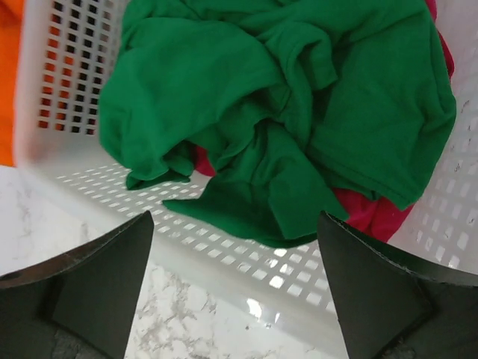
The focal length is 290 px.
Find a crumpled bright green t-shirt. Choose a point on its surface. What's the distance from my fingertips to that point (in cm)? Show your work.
Where the fingertips would meet: pixel (233, 221), depth ≈ 14.9 cm
Crumpled bright green t-shirt: pixel (284, 112), depth ≈ 17.4 cm
Ahead = object depth − fingertip depth = 17.4 − 14.9 = 2.5 cm
Right of the fingertips ≈ 3.0 cm
Down from the fingertips ≈ -6.1 cm
Total distance = √(ahead² + right² + down²) = √(2.5² + 3.0² + (-6.1)²) = 7.2 cm
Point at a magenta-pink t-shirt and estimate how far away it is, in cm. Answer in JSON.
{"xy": [374, 213], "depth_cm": 17.3}
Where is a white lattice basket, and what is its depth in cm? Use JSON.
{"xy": [246, 262], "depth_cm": 17.0}
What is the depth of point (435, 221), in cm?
19.9
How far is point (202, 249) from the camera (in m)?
0.18
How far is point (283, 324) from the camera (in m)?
0.14
